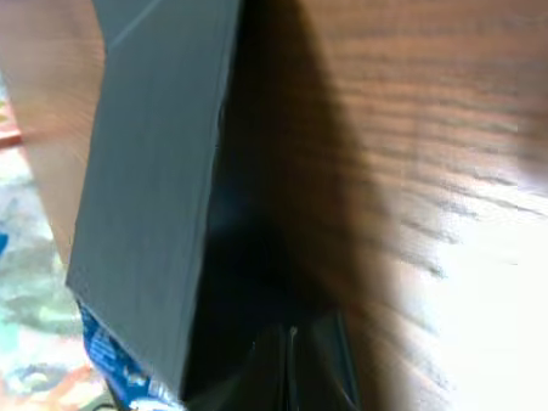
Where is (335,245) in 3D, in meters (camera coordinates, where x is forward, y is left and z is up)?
(0.170, -0.027, -0.017)

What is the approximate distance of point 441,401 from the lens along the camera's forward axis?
15.1 centimetres

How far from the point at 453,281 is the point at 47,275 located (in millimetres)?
1083

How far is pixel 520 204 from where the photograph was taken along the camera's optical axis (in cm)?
10.6

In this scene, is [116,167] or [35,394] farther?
[35,394]

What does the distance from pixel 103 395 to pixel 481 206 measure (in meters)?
1.370

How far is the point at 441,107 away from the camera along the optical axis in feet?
0.379

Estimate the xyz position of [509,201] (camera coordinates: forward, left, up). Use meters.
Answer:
(0.108, -0.066, 0.001)

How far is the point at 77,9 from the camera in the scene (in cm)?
32.3

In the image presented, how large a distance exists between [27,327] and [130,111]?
1.021 meters

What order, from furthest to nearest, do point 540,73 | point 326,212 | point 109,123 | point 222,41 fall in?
1. point 109,123
2. point 326,212
3. point 222,41
4. point 540,73

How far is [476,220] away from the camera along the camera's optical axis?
0.118m

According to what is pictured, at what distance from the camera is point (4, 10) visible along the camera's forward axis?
55.1 centimetres

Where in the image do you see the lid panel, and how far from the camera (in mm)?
(152, 151), 184 mm

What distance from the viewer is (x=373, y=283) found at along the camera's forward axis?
0.525 ft

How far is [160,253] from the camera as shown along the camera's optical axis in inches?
6.28

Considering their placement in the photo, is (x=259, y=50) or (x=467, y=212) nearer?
(x=467, y=212)

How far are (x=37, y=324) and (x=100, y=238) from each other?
0.978 m
